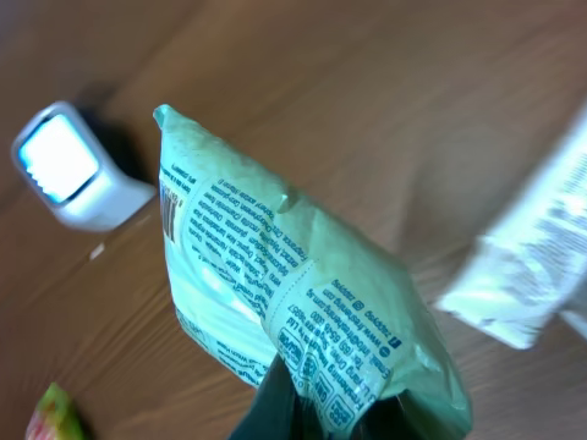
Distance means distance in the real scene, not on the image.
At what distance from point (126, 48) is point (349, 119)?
0.329 m

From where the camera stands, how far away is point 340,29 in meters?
0.371

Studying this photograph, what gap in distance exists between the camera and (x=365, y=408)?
0.063 m

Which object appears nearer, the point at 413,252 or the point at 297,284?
the point at 297,284

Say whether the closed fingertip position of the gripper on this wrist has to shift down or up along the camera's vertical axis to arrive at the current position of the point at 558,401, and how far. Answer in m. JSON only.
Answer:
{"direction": "down", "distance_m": 0.097}

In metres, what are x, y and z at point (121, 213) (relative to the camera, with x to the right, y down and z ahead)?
(-0.203, -0.008, 0.487)

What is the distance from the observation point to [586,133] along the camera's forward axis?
0.237 meters

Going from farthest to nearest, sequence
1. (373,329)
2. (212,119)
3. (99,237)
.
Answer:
(99,237) > (212,119) > (373,329)

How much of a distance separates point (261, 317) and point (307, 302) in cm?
1.4

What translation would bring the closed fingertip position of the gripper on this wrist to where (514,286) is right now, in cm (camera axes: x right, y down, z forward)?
(14.4, 1.2, 16.6)

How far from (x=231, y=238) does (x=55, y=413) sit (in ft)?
1.850

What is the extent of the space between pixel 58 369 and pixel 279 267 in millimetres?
604

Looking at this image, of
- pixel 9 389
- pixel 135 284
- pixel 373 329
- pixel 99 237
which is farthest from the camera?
pixel 9 389

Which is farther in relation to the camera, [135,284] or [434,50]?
[135,284]

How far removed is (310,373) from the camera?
73mm

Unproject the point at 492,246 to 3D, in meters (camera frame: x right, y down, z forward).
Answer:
(0.141, 0.019, 0.270)

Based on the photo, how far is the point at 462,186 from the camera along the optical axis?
310 mm

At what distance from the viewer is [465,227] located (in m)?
0.308

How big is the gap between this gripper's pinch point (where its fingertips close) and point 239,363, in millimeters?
24

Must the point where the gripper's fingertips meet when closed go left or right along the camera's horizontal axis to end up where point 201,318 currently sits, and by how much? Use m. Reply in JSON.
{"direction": "left", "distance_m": 0.032}

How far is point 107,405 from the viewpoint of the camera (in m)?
0.509

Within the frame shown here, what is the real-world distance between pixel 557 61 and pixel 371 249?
11.57 inches

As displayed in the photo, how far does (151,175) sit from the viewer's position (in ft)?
1.601

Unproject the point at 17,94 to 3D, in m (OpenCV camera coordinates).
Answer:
(-0.422, -0.193, 0.639)

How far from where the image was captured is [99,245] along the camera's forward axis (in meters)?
0.528

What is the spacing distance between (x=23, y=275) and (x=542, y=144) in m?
0.680

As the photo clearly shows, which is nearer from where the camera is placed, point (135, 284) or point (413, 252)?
point (413, 252)
